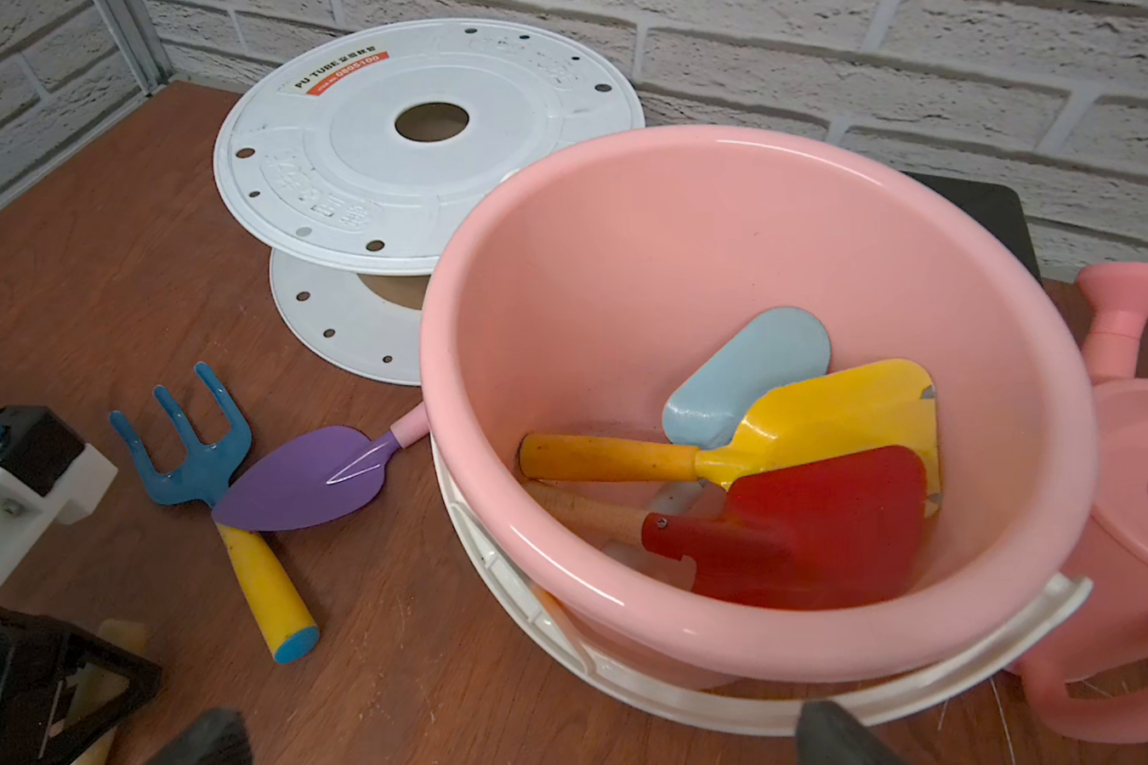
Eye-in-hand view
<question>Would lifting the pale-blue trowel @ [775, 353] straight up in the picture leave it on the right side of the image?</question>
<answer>Yes.</answer>
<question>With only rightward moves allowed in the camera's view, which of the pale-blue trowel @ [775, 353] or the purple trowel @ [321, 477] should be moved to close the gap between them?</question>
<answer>The purple trowel.</answer>
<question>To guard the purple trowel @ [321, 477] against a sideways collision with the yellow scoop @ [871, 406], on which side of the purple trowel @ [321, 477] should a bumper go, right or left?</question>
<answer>Right.</answer>
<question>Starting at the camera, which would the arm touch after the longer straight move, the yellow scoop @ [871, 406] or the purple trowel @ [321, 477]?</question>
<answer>The purple trowel.</answer>
